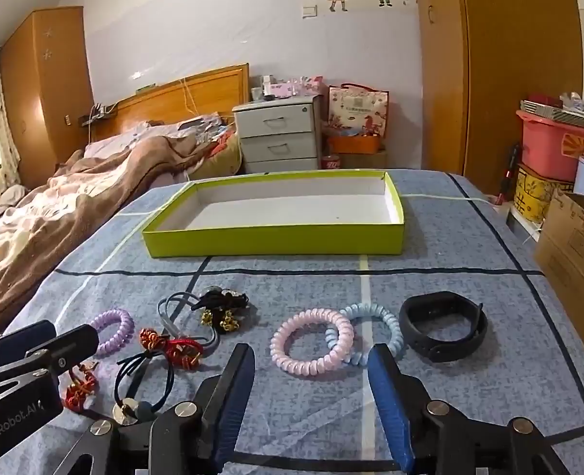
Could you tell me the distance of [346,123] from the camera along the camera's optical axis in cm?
159.0

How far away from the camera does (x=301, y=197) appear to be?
39.8 centimetres

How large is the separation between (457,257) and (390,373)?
0.666 ft

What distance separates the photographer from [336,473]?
0.356 ft

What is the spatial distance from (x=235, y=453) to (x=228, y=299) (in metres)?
0.110

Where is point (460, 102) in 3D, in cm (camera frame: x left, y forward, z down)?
(-60.0, 88.6, -51.9)

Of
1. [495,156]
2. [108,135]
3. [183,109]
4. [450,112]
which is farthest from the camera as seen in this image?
[108,135]

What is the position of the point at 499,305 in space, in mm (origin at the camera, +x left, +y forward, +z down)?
(-162, 188, 48)

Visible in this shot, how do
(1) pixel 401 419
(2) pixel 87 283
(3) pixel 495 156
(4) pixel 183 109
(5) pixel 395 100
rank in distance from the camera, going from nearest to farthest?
(1) pixel 401 419 < (2) pixel 87 283 < (3) pixel 495 156 < (5) pixel 395 100 < (4) pixel 183 109

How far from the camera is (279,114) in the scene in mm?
1336

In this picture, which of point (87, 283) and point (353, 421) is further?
point (87, 283)

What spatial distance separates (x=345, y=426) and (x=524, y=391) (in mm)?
116

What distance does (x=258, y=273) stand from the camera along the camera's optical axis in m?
0.263

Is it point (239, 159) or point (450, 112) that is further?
point (239, 159)

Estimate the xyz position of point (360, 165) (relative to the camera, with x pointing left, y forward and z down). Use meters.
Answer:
(-0.383, 1.645, -0.419)

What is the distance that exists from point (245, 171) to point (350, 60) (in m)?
0.928

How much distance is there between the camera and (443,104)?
44.05 inches

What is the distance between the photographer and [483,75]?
0.771 metres

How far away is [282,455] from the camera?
0.121 metres

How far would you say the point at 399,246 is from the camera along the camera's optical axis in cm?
26.0

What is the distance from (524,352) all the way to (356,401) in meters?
0.124

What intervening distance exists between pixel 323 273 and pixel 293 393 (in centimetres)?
11.7

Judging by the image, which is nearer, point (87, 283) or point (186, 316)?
point (186, 316)
